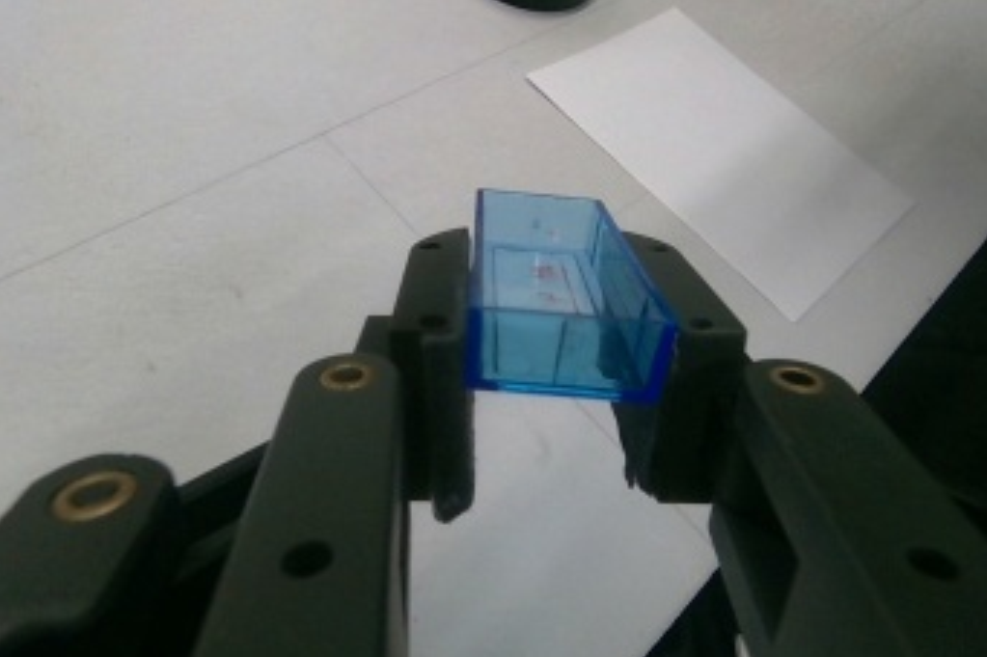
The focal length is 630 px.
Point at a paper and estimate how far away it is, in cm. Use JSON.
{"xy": [768, 189], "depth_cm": 26.6}
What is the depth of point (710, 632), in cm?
18.1
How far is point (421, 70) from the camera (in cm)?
25.9
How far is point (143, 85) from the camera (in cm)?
22.7
